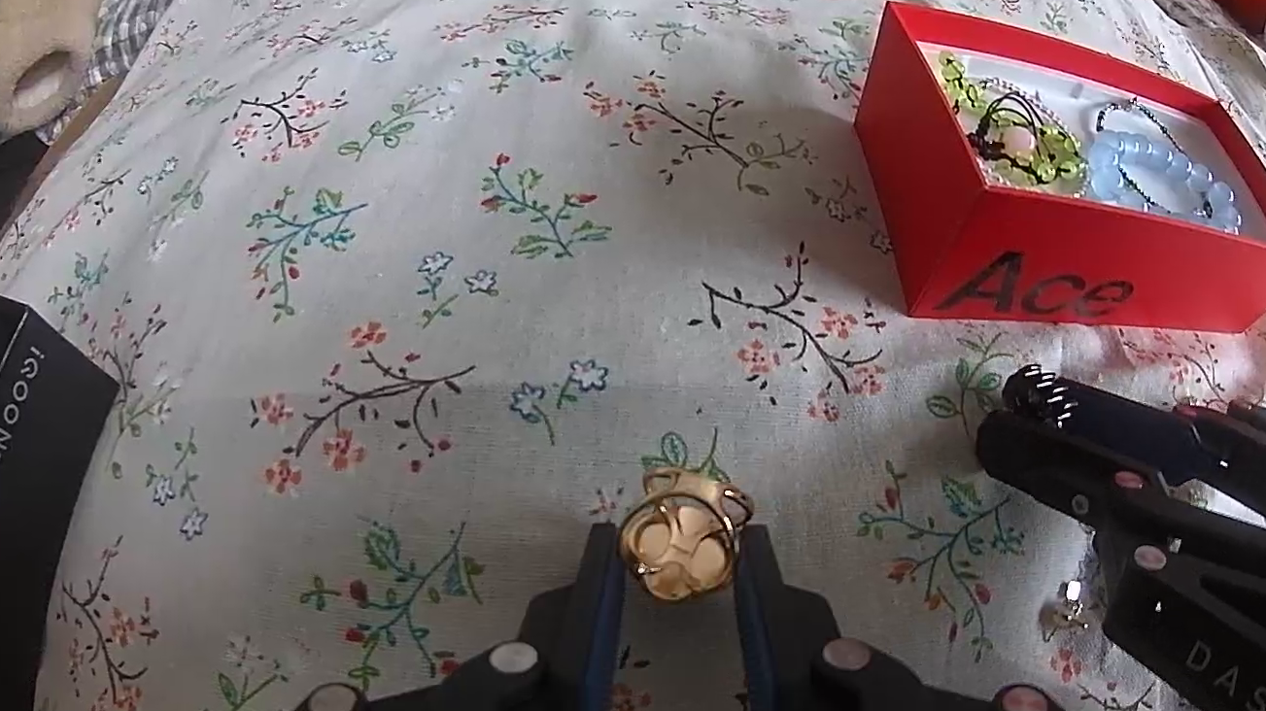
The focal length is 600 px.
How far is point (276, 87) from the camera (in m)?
0.188
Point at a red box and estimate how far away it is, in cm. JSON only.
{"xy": [1091, 280], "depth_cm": 14.5}
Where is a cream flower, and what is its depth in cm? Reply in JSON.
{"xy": [680, 552], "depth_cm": 11.1}
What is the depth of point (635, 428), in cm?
14.0
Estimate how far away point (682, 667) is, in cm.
11.5
